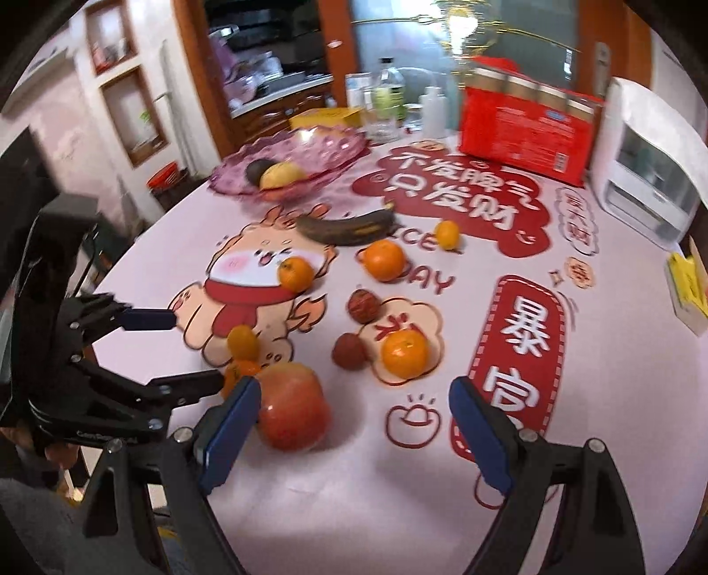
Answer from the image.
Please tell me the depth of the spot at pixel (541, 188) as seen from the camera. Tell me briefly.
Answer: The depth is 38.7 centimeters.
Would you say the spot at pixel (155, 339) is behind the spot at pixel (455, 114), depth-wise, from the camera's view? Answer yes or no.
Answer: no
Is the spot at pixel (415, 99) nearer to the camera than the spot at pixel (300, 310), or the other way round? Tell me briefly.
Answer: The spot at pixel (300, 310).
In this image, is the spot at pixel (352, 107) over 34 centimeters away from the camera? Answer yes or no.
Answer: yes
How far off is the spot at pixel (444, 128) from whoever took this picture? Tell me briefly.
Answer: 51.4 centimeters.
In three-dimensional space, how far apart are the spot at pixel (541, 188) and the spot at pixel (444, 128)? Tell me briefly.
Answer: 27.3 centimeters
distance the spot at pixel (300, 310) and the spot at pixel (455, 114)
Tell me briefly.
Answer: Around 66.8 centimeters, point to point.
